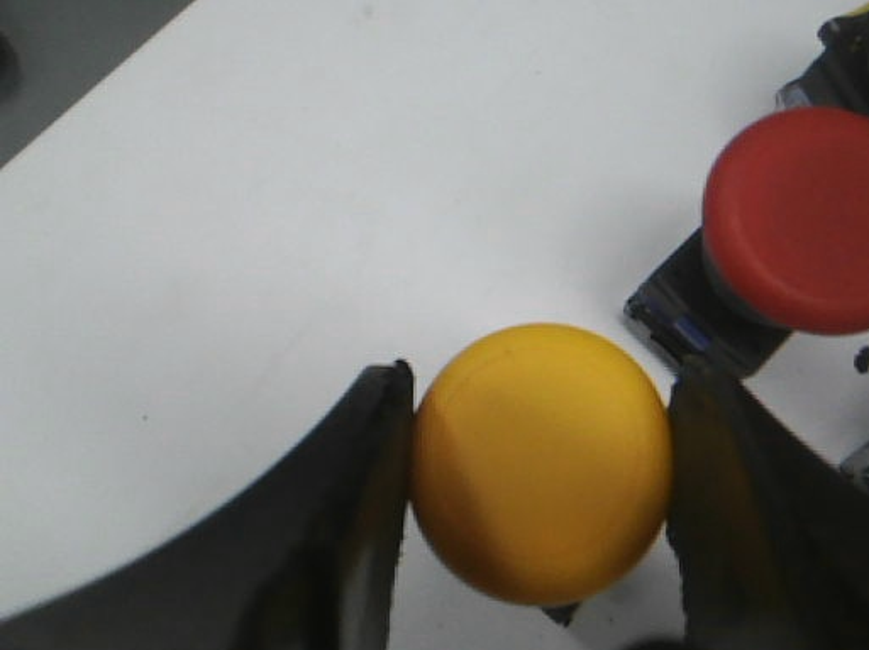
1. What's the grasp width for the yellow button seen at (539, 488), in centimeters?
About 3.7 centimeters across.
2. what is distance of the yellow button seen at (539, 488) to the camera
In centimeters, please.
Somewhere near 11.5 centimeters.
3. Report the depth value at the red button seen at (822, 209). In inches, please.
5.2 inches.
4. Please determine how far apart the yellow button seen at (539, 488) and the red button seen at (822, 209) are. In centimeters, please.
Straight line: 6.2 centimeters.
